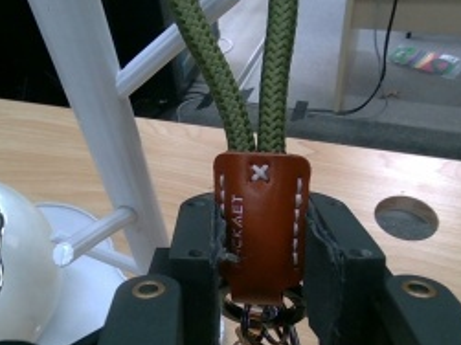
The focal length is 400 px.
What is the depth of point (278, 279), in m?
0.09
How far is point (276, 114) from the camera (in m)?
0.09
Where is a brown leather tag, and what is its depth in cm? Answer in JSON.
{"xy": [261, 180], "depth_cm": 8.3}
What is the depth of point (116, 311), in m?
0.06
